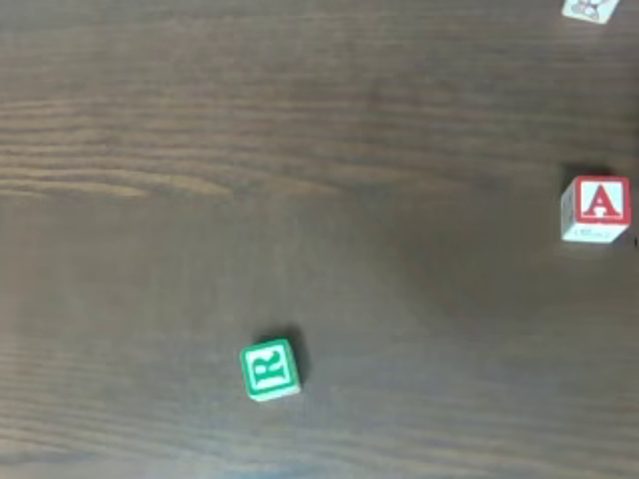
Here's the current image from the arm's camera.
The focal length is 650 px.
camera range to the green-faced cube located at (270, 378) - 38.6 cm
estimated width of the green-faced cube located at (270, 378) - 3.1 cm
